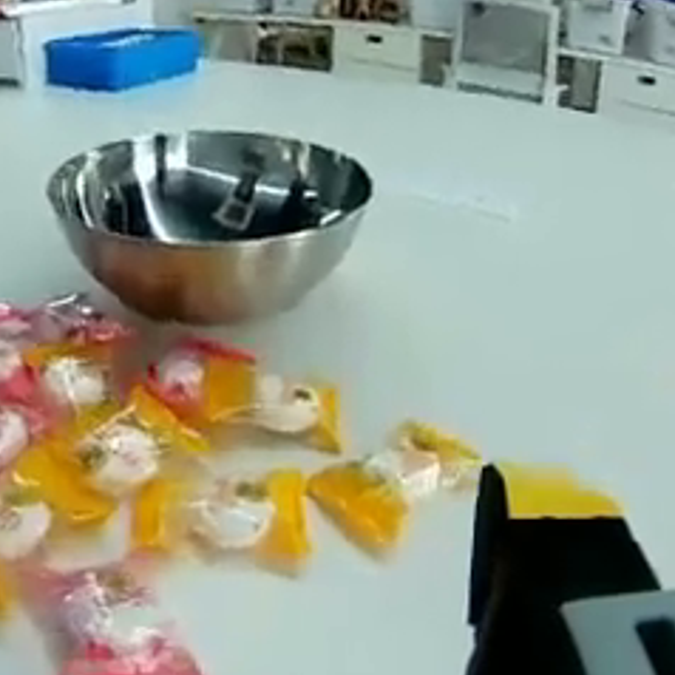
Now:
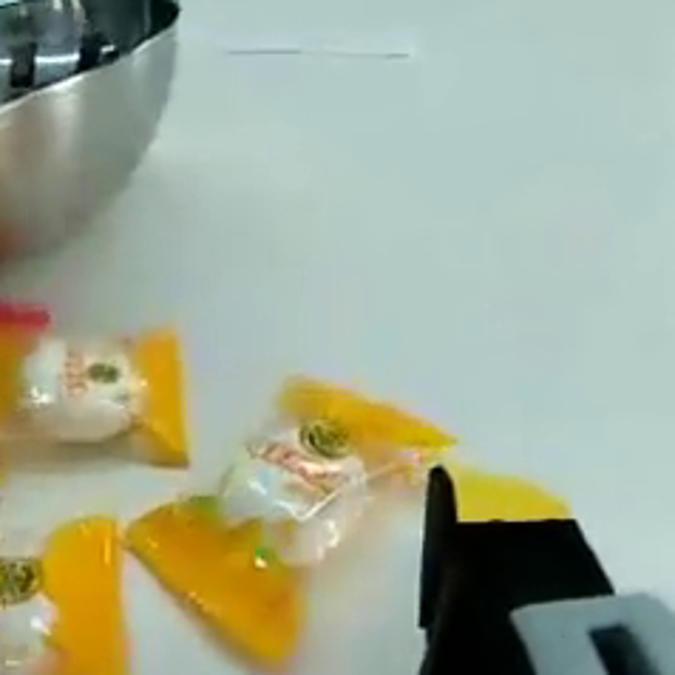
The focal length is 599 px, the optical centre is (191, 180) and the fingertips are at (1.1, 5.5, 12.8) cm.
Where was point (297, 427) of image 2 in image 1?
[408, 439]
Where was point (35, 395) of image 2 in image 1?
[259, 401]
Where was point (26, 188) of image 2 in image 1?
[260, 292]
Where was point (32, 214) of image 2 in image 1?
[259, 305]
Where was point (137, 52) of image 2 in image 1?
[346, 218]
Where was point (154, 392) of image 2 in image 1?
[325, 414]
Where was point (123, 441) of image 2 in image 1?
[306, 435]
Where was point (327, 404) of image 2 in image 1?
[424, 433]
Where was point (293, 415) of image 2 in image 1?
[406, 434]
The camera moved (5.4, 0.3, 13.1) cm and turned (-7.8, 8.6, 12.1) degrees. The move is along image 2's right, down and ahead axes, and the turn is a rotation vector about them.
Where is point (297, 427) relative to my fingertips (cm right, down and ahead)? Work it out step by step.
In image 1: (408, 439)
Lens distortion: too large to triangulate
Depth ≈ 13.8 cm
Right of the camera ≈ 2.6 cm
Down from the camera ≈ 6.1 cm
Offset = (right, down, depth) − fingertips = (2.6, 6.1, 13.8) − (1.1, 5.5, 12.8) = (1.5, 0.6, 1.0) cm
Between the fingers? maybe
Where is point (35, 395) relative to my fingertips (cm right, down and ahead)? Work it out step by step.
In image 1: (259, 401)
Lens distortion: too large to triangulate
Depth ≈ 15.3 cm
Right of the camera ≈ -4.3 cm
Down from the camera ≈ 5.9 cm
Offset = (right, down, depth) − fingertips = (-4.3, 5.9, 15.3) − (1.1, 5.5, 12.8) = (-5.4, 0.4, 2.5) cm
Between the fingers? no
